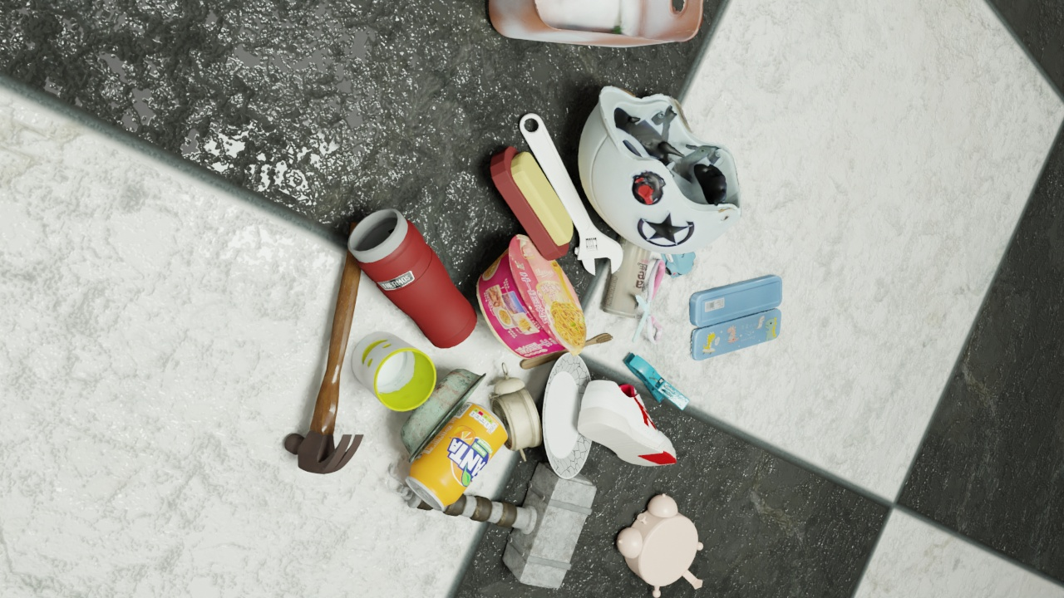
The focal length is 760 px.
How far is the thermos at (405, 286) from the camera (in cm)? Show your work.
Edges: (362, 219), (470, 335)
True size across the view ≈ 20.7 cm
Size in pixels = sqrt((470 - 362)^2 + (335 - 219)^2) = 158 px
Distance from the camera = focal length * true size / size in pixels = 760 * 20.7 / 158 = 99.6 cm
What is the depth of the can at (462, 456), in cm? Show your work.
Edges: (493, 414), (419, 498)
True size across the view ≈ 15.6 cm
Size in pixels = sqrt((493 - 419)^2 + (498 - 414)^2) = 112 px
Distance from the camera = focal length * true size / size in pixels = 760 * 15.6 / 112 = 105.9 cm
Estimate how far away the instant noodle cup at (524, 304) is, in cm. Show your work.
Edges: (488, 266), (582, 349)
True size across the view ≈ 17.4 cm
Size in pixels = sqrt((582 - 488)^2 + (349 - 266)^2) = 125 px
Distance from the camera = focal length * true size / size in pixels = 760 * 17.4 / 125 = 105.8 cm
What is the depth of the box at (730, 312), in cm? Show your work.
Edges: (690, 321), (782, 298)
True size across the view ≈ 16.8 cm
Size in pixels = sqrt((782 - 690)^2 + (321 - 298)^2) = 95 px
Distance from the camera = focal length * true size / size in pixels = 760 * 16.8 / 95 = 134.4 cm
